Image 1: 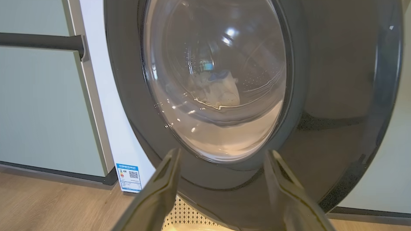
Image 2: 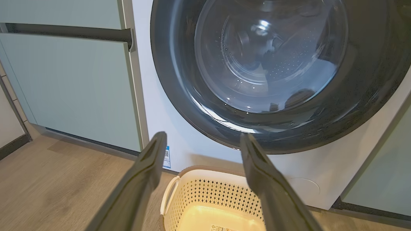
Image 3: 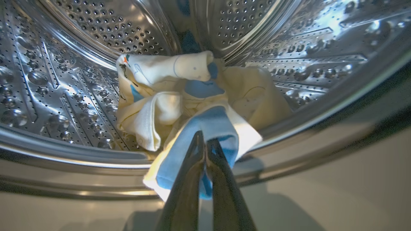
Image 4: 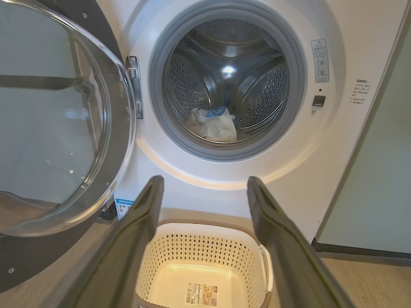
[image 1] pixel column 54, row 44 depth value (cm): 49.6
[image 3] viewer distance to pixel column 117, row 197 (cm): 14.6
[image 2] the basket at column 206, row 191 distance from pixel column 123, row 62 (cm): 44.7
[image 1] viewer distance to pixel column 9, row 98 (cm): 59.4
